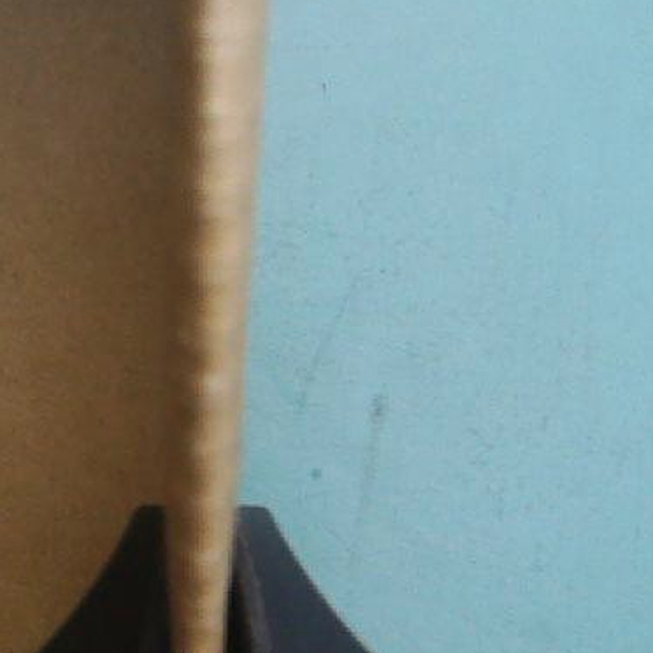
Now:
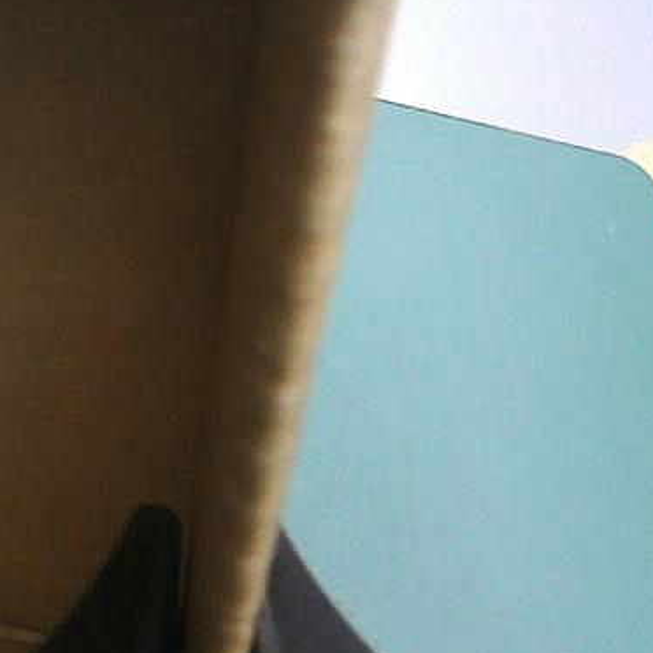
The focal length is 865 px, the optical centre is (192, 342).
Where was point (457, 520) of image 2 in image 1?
[612, 335]
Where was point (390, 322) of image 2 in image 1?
[548, 68]
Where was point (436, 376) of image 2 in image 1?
[607, 141]
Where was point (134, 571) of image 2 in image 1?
on the gripper
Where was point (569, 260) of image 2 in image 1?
out of view
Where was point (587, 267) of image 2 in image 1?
out of view
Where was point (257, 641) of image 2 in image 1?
on the gripper
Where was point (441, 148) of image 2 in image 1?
out of view
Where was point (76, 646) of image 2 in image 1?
on the gripper
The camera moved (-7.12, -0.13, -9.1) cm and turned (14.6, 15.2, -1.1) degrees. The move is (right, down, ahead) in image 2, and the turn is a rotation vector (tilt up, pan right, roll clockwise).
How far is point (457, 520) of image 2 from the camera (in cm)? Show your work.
Same point in image 1: (612, 335)
Lens distortion: small
With the camera's turn undone = (612, 335) rotated by (-14.6, -15.2, 1.1) degrees = (361, 558)
Shift in x = 361 - 457 = -96 px
Pixels from centre = 361 - 192 = 169 px
Depth = (focal length * move right - pixels from centre * move ahead) / shift = (865 * (-7.12) - 169 * (-9.1)) / (-96) = (-6158.8 - (-1537.9)) / (-96) = -4620.9 / (-96) = 48.1 cm
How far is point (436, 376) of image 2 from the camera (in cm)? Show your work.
Same point in image 1: (607, 141)
Lens distortion: small
With the camera's turn undone = (607, 141) rotated by (-14.6, -15.2, 1.1) degrees = (345, 378)
Shift in x = 345 - 436 = -91 px
Pixels from centre = 345 - 192 = 153 px
Depth = (focal length * move right - pixels from centre * move ahead) / shift = (865 * (-7.12) - 153 * (-9.1)) / (-91) = (-6158.8 - (-1392.3)) / (-91) = -4766.5 / (-91) = 52.4 cm
